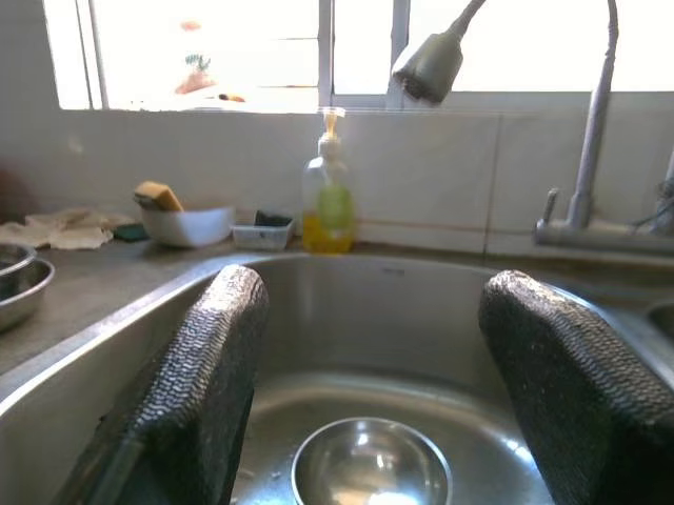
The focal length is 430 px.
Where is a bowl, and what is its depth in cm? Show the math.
Pixel: (359, 460)
Endpoints: (293, 461), (445, 461)
Size in pixels = 445 - 293 = 152 px
Actual size ≈ 15.1 cm
Depth = focal length × actual size / size in pixels = 430 × 15.1 / 152 = 42.7 cm
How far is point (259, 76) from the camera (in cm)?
83.7
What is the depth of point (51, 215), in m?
0.753
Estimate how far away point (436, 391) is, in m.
0.586
